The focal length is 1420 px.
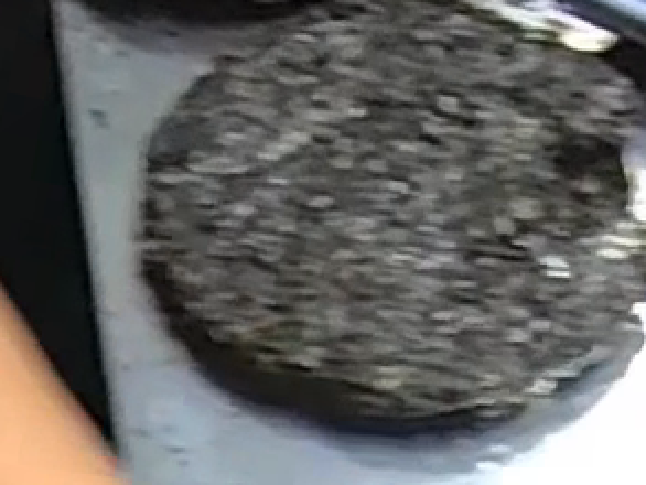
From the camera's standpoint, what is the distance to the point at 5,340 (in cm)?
37.9

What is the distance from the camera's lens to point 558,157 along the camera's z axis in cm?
59.6

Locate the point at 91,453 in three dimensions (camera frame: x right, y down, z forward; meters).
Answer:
(-0.058, 0.054, 0.376)

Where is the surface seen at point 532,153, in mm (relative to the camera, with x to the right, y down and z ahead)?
(88, -38, 593)

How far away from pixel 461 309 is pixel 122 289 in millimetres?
149

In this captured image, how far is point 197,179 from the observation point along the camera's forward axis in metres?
0.60

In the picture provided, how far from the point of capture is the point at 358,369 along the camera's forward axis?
1.744ft

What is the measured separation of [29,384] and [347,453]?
19.9 cm

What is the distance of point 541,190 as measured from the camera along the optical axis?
0.58 m

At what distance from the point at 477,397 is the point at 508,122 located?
135 mm

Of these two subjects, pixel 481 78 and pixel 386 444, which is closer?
pixel 386 444

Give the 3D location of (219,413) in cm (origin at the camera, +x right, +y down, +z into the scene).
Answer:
(-3.9, 6.7, 57.1)

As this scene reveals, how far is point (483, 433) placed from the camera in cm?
54.2

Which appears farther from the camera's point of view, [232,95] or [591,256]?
[232,95]

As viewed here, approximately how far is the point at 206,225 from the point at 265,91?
7.4cm

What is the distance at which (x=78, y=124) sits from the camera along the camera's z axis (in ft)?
2.22

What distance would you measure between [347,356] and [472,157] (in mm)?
109

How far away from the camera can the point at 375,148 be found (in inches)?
23.61

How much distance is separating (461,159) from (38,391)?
26.0 cm

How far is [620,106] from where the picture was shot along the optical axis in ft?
2.00

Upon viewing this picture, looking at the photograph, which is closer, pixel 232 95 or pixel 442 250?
pixel 442 250
